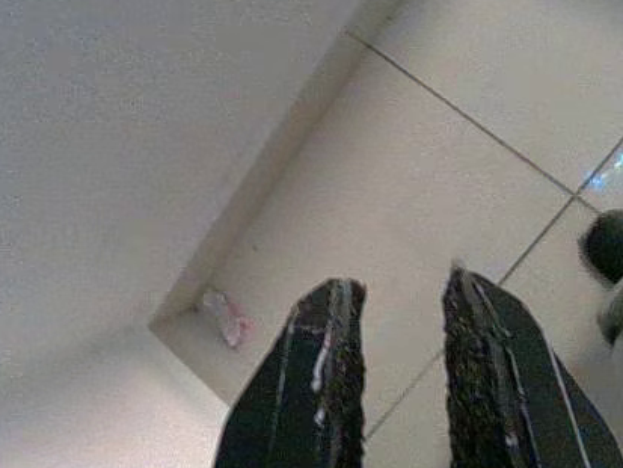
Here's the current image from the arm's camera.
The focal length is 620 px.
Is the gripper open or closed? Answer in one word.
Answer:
Open
Which has the lower depth value, the small pink scrap @ (228,316) or the spot at (466,408)?
Answer:
the spot at (466,408)
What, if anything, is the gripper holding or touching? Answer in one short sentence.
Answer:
The gripper isn't holding anything.
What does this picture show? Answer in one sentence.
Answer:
Two dark, worn gripper fingers reach over a pale tiled floor beside the corner of a white wall, where a small whitish-pink item lies, with dark objects partly visible at the right edge.
